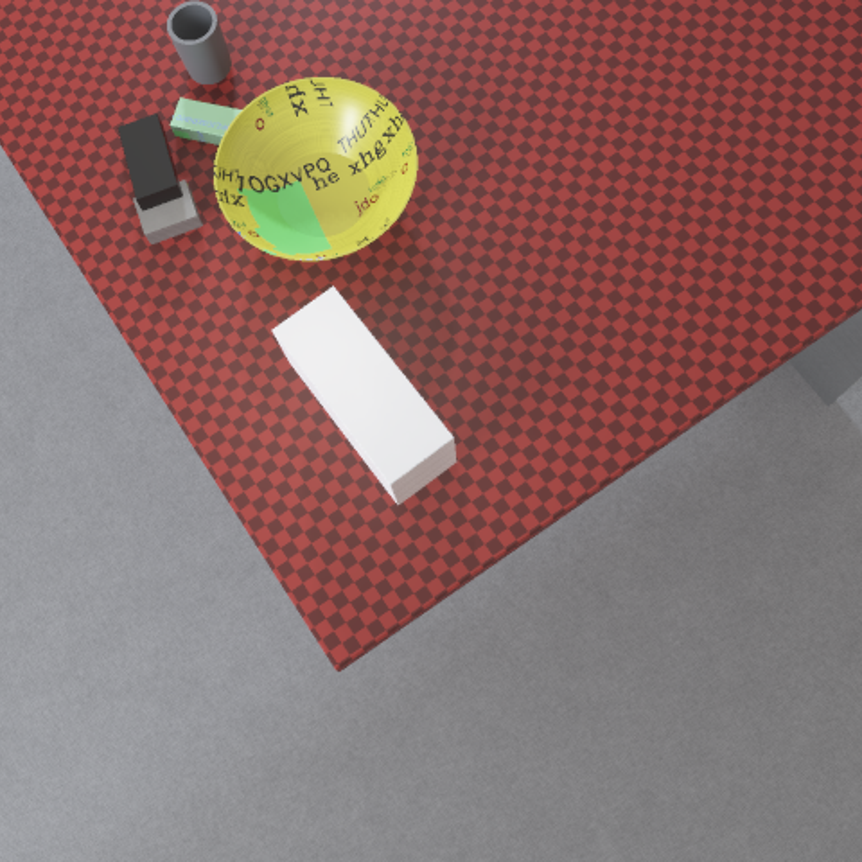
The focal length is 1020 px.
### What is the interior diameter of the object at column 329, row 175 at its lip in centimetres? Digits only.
19

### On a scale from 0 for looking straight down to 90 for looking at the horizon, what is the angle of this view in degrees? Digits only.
16

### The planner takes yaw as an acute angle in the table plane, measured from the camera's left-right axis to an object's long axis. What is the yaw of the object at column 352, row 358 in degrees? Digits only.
53

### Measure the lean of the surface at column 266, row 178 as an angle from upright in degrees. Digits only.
49

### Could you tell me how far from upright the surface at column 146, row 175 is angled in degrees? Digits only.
75

